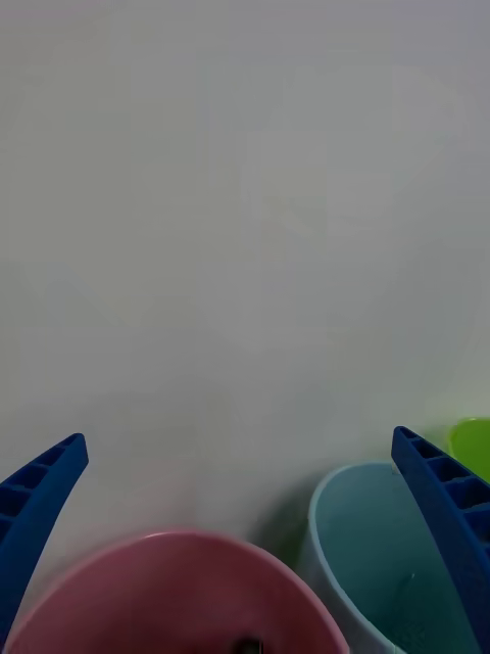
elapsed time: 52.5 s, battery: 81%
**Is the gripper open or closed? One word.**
Open

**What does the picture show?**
Two blue gripper fingers are over a pale surface, with a pink container, a light blue container and part of a bright green object near the bottom.

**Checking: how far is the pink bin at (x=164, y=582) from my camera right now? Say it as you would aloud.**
twenty-four centimetres

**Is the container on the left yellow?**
No, the container on the left is pink.

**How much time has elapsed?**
The elapsed time is 52.5 s.

